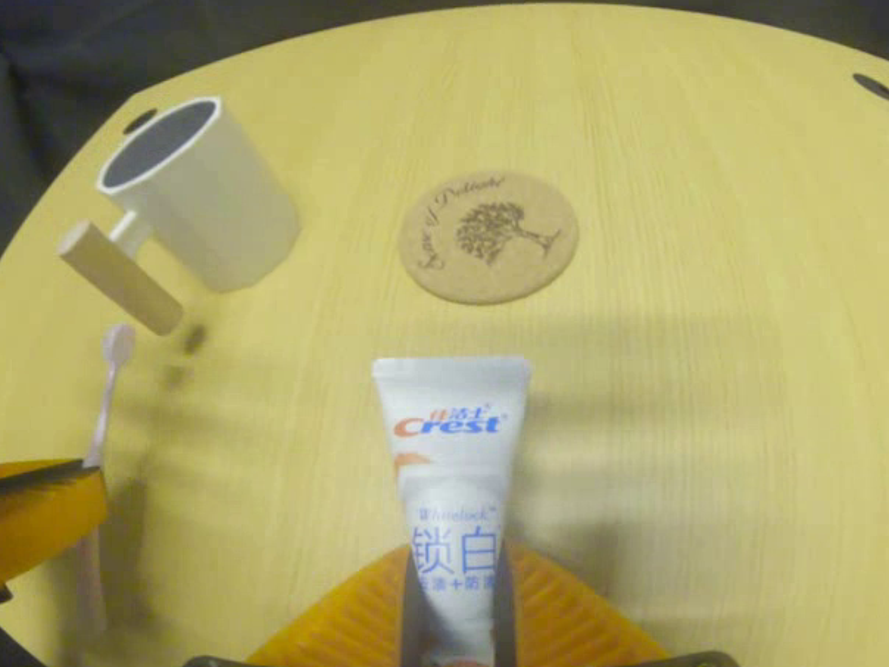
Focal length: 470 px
Input: In a horizontally flipped copy of this image, which side of the toothpaste would the cup be on, left or right?
Output: Right
Input: Which side border of the image, right or left, has less space between it and the cup?
Output: Left
Input: Tearing strips off a print of this image starting at its bottom, which of the toothpaste or the cup is torn away first?
Output: The toothpaste
Input: Reading the image from its top edge downward, does the toothpaste come after the cup?
Output: Yes
